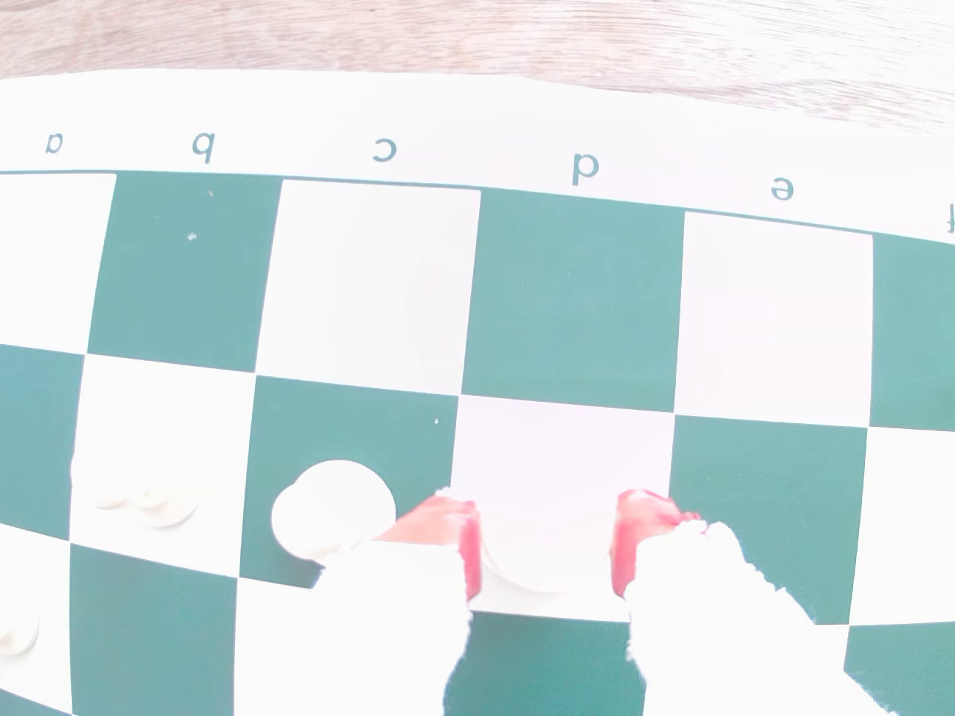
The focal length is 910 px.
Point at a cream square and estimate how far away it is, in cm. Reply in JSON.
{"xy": [364, 324], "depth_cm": 15.9}
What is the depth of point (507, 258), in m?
0.16
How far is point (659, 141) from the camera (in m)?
0.16
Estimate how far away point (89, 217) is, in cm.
16.1
